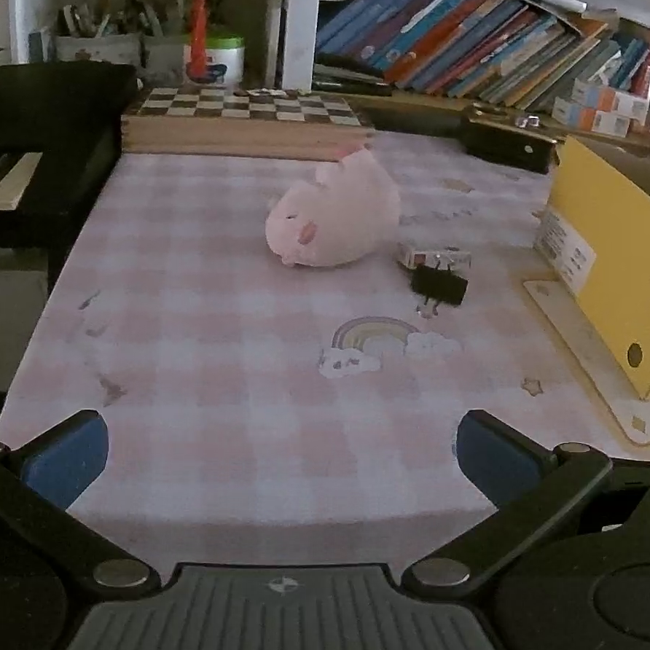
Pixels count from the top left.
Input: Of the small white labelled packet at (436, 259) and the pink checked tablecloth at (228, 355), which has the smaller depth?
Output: Looks like the pink checked tablecloth.
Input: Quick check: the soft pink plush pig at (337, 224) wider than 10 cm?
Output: Nope
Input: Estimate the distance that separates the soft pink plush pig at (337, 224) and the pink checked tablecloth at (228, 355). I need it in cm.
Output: Looks like 12.8 cm.
